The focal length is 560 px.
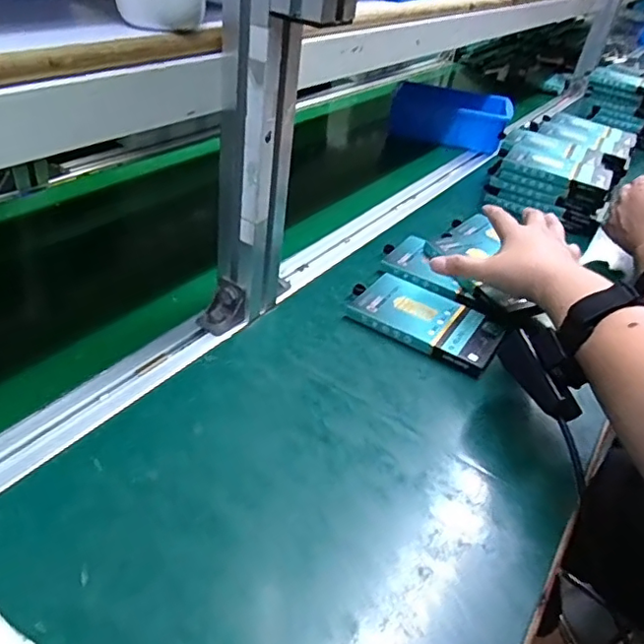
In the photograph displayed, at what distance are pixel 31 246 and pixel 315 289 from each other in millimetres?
407

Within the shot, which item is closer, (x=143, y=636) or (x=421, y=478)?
(x=143, y=636)

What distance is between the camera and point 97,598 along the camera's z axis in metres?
0.303

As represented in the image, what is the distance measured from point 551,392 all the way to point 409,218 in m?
0.369

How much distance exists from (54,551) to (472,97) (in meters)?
0.935

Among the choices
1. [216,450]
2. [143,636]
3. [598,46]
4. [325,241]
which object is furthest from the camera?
[598,46]

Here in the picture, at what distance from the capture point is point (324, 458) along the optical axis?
0.403 m

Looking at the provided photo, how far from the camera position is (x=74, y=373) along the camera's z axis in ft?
1.480

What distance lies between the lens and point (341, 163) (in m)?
1.329

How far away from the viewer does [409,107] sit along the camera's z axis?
0.983 meters

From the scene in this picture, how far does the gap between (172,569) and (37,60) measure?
11.37 inches

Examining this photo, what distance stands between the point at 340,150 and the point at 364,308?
0.863m

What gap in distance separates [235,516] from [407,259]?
0.351 m

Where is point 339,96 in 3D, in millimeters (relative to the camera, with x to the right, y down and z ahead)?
(37, -482, 1193)

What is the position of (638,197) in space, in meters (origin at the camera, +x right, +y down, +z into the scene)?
(0.361, -0.142, 0.639)

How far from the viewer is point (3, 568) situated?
305 millimetres

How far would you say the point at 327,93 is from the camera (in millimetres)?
1179

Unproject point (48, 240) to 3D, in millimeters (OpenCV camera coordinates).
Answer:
(-361, -107, 741)

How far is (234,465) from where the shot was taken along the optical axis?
0.387 meters

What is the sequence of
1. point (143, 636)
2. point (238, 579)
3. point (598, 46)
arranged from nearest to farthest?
point (143, 636), point (238, 579), point (598, 46)

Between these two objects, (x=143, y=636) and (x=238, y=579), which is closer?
(x=143, y=636)

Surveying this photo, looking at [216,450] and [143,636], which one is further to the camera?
[216,450]

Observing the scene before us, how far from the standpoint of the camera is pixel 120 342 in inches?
19.13
